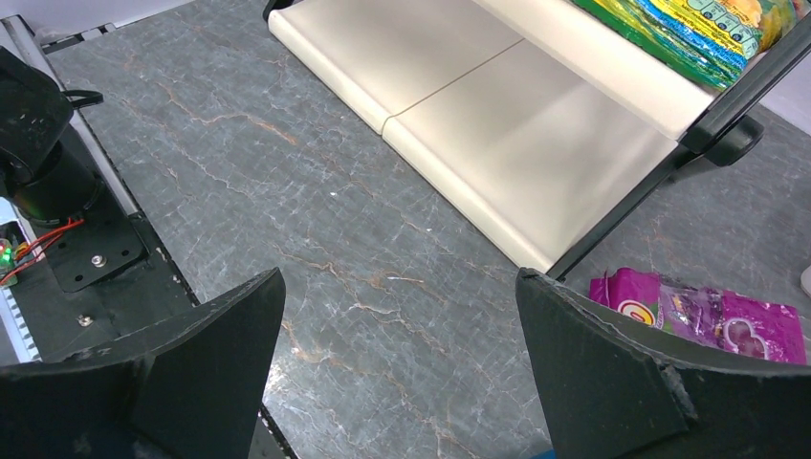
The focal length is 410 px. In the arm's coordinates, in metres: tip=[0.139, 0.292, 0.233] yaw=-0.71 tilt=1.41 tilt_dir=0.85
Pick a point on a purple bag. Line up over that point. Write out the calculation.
Purple bag: pixel (731, 322)
Spot straight below the gripper: (383, 386)
Gap right in the picture ≈ 0.282 m
Gap up in the picture ≈ 0.045 m
Picture right, in the arm's axes = (cos(yaw), sin(yaw)) = (cos(-0.71), sin(-0.71)) = (0.758, -0.652)
Picture up, in the arm's axes = (-sin(yaw), cos(yaw)) = (0.652, 0.758)
Move = gap right × picture right + gap up × picture up = 0.282 × (0.758, -0.652) + 0.045 × (0.652, 0.758) = (0.243, -0.150) m
New position = tip + move = (0.139, 0.292) + (0.243, -0.150) = (0.382, 0.142) m
Length of the move = √(0.243² + (-0.150)²) = 0.286 m
Lined up already (within 0.02 m)? 0.286 ≥ 0.02, so no
